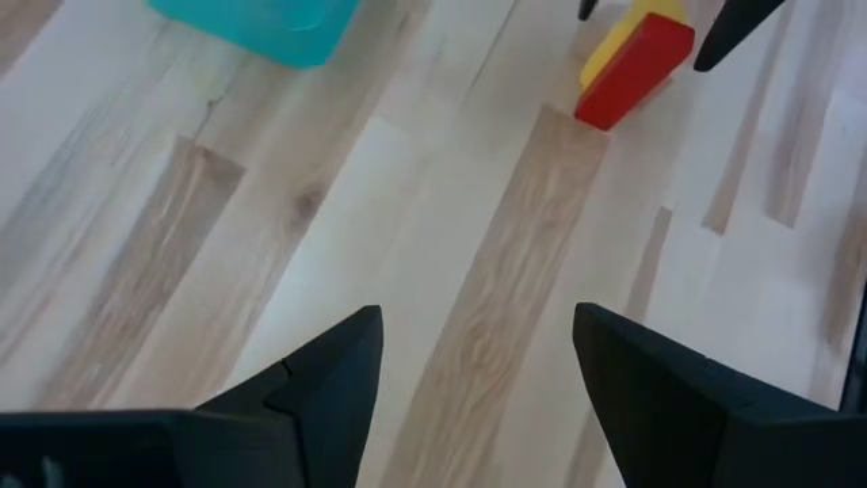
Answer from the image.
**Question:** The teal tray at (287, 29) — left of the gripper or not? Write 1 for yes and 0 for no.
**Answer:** 1

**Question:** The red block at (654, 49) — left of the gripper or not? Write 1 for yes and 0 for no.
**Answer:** 0

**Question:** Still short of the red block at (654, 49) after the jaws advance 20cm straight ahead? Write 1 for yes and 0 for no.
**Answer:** 0

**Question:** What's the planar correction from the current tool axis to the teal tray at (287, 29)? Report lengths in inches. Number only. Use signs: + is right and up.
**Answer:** [-3.2, 3.2]

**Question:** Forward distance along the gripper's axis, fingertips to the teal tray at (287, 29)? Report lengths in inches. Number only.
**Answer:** 5.1

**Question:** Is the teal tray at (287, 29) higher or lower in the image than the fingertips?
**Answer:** higher

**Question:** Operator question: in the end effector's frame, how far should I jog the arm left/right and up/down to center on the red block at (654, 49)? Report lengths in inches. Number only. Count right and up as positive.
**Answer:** [3.6, 2.9]

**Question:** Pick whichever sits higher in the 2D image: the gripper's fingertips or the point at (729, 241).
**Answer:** the point at (729, 241)

